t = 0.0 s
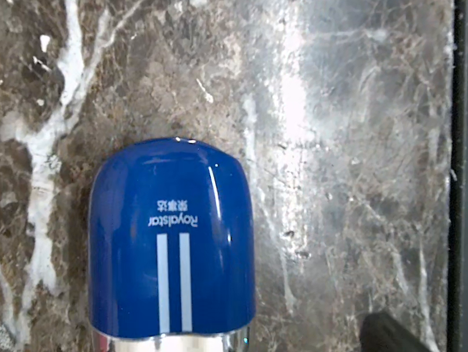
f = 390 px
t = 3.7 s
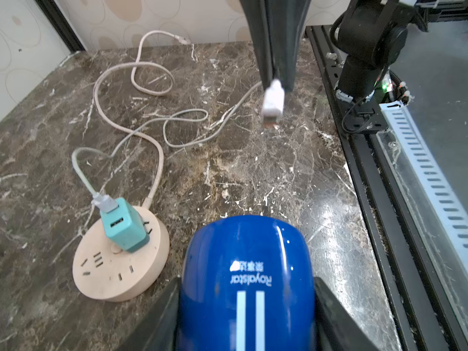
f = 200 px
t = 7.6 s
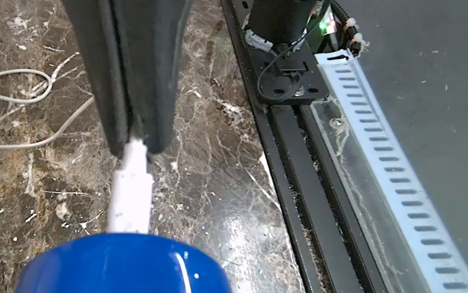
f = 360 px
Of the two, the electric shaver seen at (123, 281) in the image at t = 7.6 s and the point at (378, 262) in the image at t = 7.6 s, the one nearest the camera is the electric shaver seen at (123, 281) in the image at t = 7.6 s.
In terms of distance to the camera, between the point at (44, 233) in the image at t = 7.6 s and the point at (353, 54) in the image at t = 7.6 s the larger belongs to the point at (353, 54) in the image at t = 7.6 s.
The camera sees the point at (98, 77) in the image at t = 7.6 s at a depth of 3.2 inches.
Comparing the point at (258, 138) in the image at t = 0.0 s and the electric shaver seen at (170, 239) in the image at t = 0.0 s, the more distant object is the point at (258, 138) in the image at t = 0.0 s.
